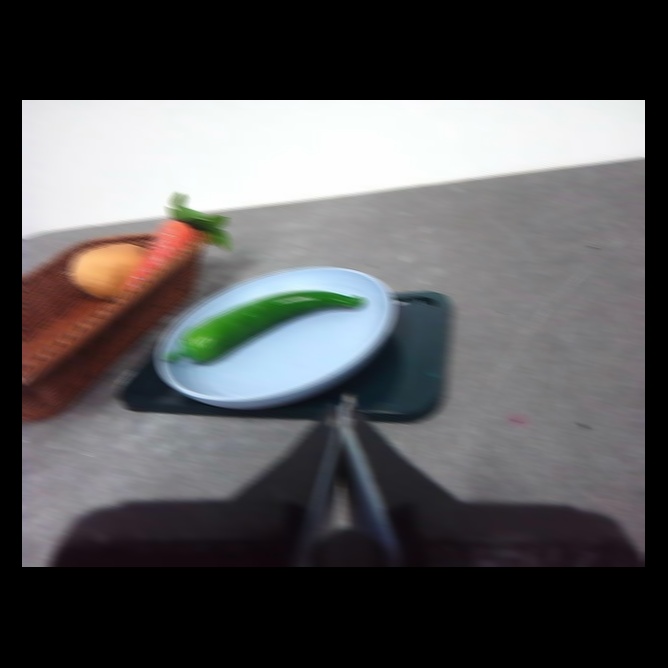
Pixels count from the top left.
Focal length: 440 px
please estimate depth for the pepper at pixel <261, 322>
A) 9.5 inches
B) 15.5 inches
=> B
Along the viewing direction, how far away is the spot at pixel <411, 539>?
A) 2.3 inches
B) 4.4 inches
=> A
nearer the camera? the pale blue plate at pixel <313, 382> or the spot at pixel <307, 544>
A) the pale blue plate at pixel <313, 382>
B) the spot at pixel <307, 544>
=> B
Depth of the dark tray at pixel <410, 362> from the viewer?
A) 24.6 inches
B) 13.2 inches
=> B
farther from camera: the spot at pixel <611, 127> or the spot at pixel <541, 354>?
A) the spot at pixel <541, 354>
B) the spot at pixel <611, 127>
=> B
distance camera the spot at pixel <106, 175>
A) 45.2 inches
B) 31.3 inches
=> B
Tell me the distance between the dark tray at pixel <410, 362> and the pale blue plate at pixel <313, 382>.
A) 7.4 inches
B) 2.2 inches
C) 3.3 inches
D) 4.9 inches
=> C
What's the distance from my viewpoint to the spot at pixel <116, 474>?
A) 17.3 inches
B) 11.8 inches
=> B
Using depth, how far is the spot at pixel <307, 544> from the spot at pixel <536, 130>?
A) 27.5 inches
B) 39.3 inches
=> A
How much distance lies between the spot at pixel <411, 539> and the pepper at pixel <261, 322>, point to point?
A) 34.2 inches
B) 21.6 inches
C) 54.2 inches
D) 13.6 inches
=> D
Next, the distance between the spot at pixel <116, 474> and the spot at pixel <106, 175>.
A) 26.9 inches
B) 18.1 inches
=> A
